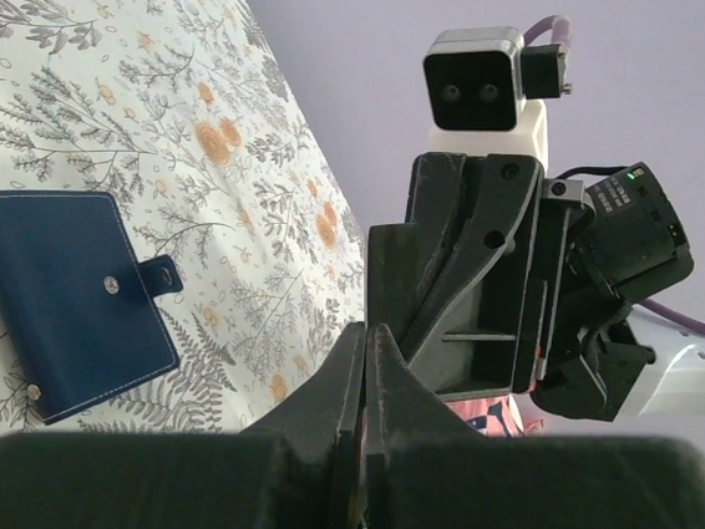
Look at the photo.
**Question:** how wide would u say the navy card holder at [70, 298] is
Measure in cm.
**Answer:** It measures about 7.3 cm.

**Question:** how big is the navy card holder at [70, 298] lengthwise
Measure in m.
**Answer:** Probably 0.103 m.

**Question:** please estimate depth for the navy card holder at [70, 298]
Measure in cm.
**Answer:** Approximately 24.5 cm.

